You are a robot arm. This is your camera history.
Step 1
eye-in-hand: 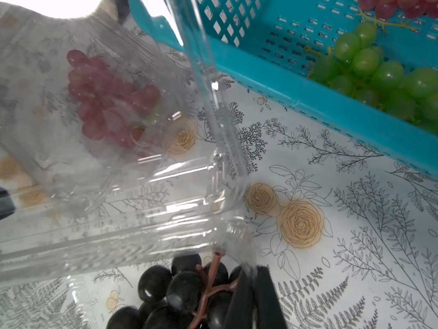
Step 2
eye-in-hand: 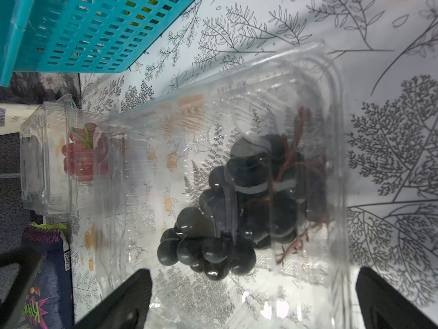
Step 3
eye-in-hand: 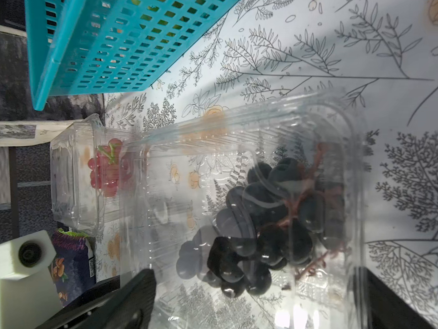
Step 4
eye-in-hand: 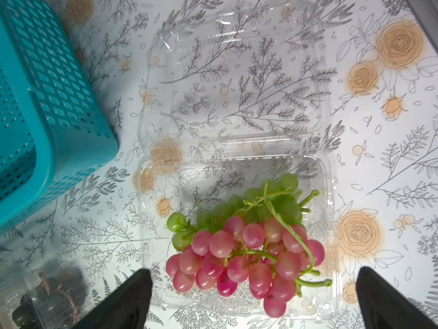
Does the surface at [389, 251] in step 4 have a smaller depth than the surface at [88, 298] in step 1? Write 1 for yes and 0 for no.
1
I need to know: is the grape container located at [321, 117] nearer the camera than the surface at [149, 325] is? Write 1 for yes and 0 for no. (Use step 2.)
1
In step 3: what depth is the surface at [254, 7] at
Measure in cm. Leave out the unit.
16.7
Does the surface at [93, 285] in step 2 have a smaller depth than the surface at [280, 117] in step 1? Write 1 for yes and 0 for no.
0
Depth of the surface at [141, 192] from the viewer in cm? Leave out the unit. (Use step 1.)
23.2
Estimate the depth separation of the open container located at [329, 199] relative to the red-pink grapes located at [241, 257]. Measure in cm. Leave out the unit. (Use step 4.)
3.0
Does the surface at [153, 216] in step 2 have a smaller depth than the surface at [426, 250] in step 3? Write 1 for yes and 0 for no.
0
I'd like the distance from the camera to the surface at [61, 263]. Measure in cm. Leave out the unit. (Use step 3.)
49.0
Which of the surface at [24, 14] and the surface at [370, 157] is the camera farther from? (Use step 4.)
surface at [24, 14]
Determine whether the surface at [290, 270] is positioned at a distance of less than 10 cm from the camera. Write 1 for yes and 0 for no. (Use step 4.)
0
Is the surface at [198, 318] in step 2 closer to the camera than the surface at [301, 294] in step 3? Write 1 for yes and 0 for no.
0
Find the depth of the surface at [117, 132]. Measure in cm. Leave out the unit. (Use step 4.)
27.5
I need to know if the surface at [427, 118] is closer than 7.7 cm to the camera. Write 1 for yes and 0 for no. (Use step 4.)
0
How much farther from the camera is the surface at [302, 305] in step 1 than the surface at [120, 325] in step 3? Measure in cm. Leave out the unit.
9.1
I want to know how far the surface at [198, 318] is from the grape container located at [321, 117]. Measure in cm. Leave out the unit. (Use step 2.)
20.5
